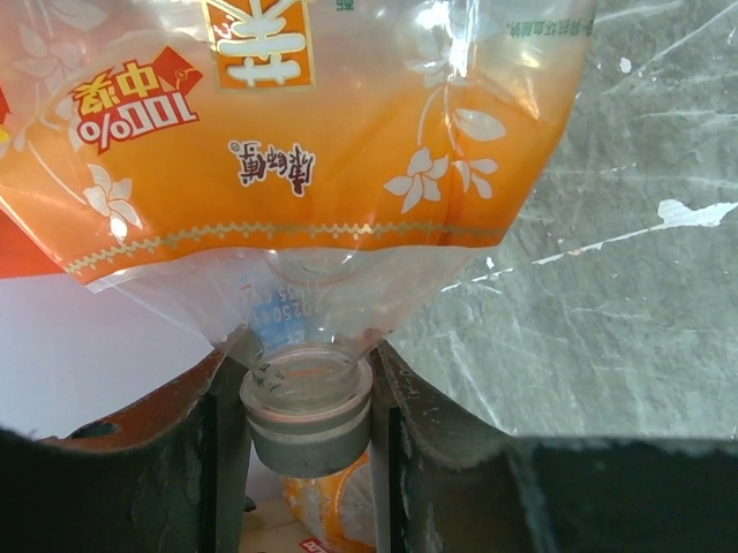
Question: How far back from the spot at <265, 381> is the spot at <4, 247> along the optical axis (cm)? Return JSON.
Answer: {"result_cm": 31.0}

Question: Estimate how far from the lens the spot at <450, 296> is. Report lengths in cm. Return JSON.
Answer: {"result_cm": 39.3}

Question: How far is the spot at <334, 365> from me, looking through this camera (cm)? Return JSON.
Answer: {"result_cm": 10.7}

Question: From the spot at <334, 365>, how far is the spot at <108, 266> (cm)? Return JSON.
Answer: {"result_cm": 4.9}

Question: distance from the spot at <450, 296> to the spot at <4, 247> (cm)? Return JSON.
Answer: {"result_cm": 38.8}

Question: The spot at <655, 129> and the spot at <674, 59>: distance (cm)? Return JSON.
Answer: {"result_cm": 3.2}

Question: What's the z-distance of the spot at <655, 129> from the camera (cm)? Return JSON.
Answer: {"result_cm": 25.0}

